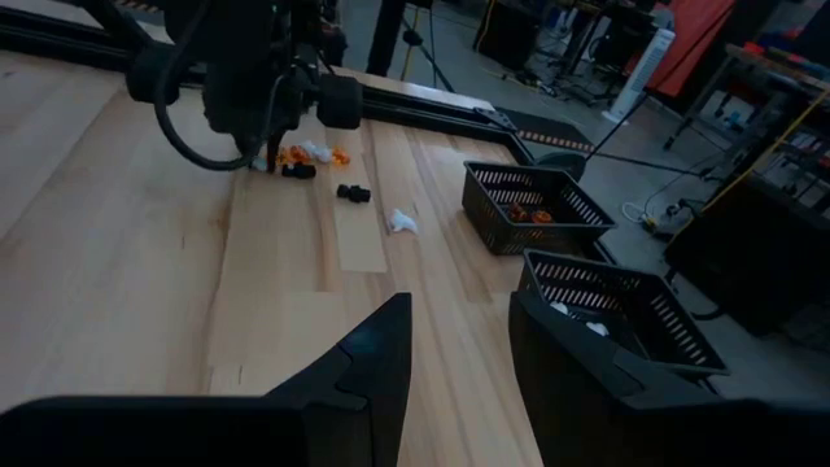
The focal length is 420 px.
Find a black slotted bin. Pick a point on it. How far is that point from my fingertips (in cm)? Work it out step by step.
Where the fingertips would meet: at (460, 306), depth ≈ 10.9 cm
Black slotted bin: at (499, 186), depth ≈ 50.7 cm
Ahead = object depth - fingertip depth = 50.7 - 10.9 = 39.8 cm
Right of the fingertips ≈ 8.7 cm
Down from the fingertips ≈ -7.7 cm
Straight-line distance = sqrt(ahead^2 + right^2 + down^2) = sqrt(39.8^2 + 8.7^2 + (-7.7)^2) = 41.5 cm
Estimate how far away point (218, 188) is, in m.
0.389
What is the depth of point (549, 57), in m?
4.427
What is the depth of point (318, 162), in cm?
47.5
